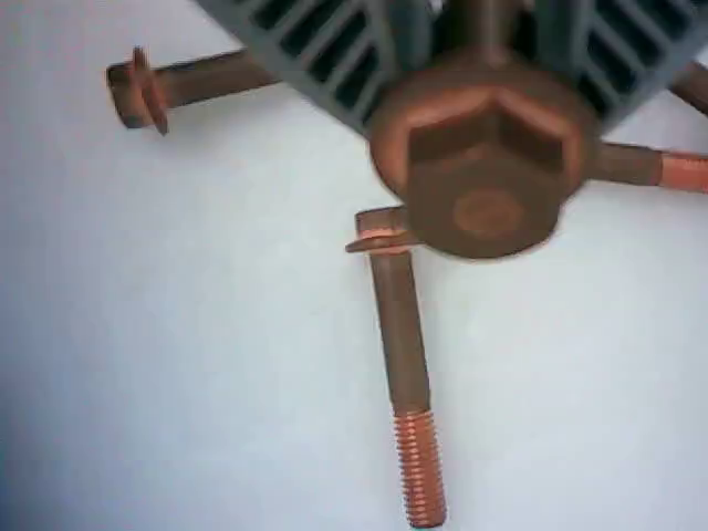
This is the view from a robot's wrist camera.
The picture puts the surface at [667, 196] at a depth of twenty-five centimetres.
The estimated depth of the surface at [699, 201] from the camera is twenty-five centimetres.
